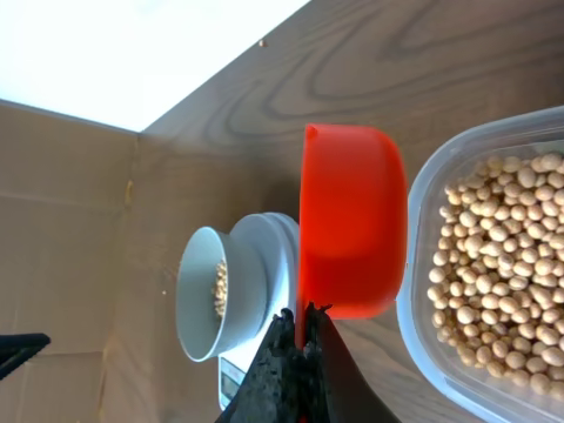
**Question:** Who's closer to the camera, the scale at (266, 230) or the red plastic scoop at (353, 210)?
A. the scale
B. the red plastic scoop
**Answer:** B

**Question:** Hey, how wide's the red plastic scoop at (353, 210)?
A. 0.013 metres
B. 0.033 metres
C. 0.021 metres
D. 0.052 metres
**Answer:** B

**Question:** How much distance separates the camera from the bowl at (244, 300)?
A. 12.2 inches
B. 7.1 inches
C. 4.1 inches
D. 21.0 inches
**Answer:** A

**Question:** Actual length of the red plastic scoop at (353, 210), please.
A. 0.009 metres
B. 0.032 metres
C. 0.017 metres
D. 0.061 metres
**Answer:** D

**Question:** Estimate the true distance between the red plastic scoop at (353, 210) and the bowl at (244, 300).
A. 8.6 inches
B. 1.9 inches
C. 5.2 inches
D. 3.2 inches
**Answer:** A

